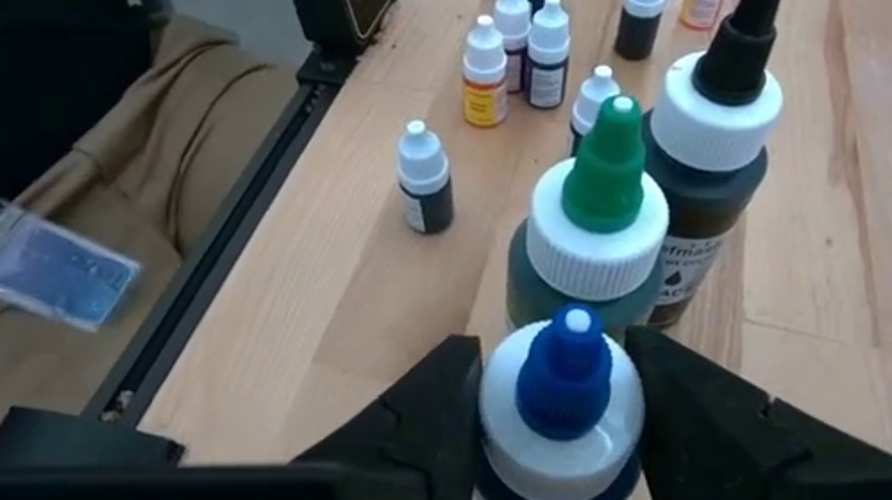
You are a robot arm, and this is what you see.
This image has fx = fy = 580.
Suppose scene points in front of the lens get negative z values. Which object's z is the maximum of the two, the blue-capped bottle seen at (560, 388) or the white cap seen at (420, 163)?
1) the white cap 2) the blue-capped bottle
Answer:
2)
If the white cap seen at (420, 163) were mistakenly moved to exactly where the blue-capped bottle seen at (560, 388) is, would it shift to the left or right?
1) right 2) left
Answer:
1)
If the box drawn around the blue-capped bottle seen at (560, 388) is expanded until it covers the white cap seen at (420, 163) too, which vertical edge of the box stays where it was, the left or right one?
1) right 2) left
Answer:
1)
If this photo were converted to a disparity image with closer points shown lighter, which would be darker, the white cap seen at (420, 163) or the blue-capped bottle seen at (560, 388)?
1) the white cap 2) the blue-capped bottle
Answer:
1)
